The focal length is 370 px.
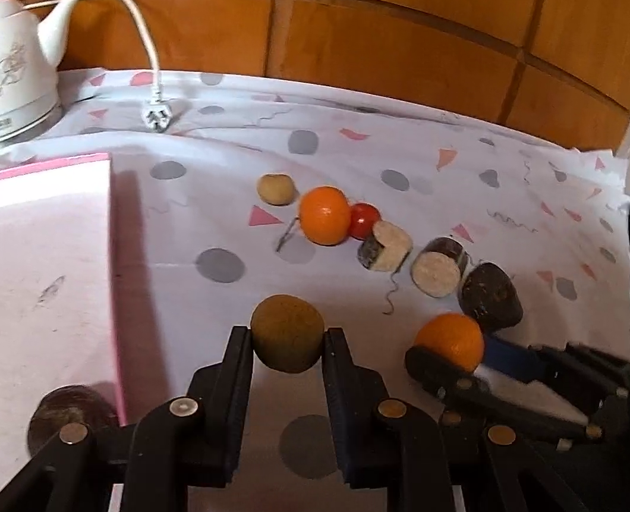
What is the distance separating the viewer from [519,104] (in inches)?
20.21

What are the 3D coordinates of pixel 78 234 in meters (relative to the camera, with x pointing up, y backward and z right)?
(0.013, -0.212, -0.161)

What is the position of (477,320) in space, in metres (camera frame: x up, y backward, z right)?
(-0.043, -0.223, 0.108)

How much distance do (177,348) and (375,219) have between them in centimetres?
16.6

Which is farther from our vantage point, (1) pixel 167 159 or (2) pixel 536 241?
(2) pixel 536 241

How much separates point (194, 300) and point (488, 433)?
0.547 ft

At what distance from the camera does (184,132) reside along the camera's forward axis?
0.33m

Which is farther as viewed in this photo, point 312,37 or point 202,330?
point 312,37

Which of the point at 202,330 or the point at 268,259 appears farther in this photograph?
the point at 268,259

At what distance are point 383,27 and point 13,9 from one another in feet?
1.54

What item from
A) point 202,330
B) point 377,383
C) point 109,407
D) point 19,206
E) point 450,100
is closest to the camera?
point 377,383

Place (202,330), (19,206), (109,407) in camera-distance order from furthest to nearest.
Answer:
(19,206) > (202,330) > (109,407)

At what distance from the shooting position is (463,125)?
1.666ft

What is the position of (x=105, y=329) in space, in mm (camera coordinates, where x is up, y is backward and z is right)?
(-40, -167, -109)

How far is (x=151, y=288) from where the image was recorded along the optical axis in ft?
0.64

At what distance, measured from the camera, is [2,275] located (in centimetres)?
17.0

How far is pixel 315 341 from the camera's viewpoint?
4.55 inches

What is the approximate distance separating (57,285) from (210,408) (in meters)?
0.16

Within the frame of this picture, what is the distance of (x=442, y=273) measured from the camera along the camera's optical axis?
235 mm

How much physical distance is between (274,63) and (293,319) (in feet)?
1.43

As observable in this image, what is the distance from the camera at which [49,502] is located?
0.04 meters

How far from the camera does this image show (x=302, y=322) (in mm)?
117

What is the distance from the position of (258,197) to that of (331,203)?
0.07 meters
